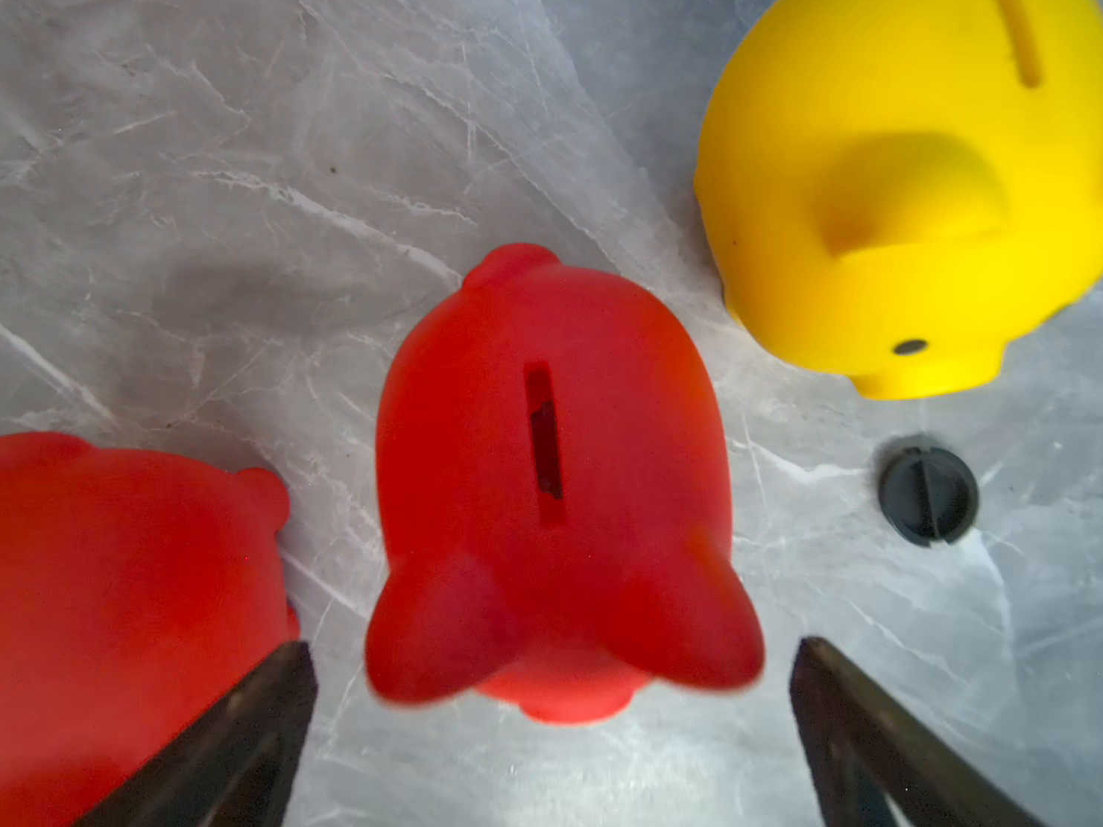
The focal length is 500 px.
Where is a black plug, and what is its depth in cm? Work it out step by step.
Pixel: (928, 495)
Edge pixels: (879, 496), (978, 496)
Apparent span = 978 - 879 = 99 px
True span ≈ 3.6 cm
Depth = focal length × true span / apparent span = 500 × 3.6 / 99 = 18.2 cm
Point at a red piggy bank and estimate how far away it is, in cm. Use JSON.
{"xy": [554, 487], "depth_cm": 10.5}
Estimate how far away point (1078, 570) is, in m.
0.20
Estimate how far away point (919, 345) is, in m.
0.13
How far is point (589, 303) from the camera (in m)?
0.12
